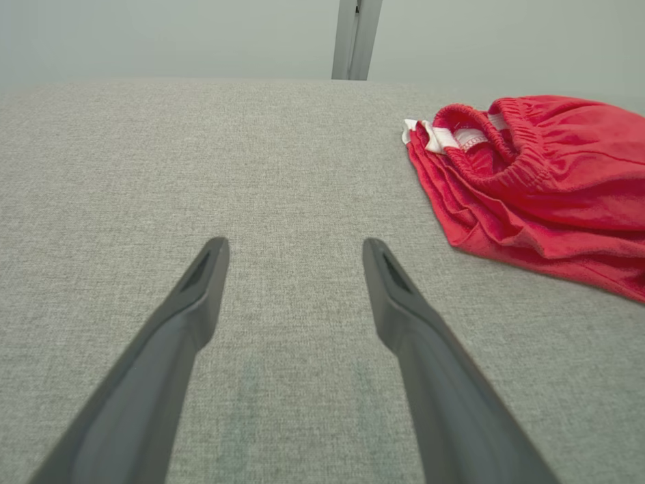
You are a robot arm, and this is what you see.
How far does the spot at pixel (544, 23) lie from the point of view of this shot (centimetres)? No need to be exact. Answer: 67
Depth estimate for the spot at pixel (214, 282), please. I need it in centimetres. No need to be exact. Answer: 9
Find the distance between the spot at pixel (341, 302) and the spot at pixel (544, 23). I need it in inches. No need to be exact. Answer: 32
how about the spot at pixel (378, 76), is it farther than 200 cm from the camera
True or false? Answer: False.
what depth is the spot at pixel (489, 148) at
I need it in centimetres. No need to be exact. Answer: 23
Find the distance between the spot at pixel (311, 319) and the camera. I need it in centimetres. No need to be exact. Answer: 16
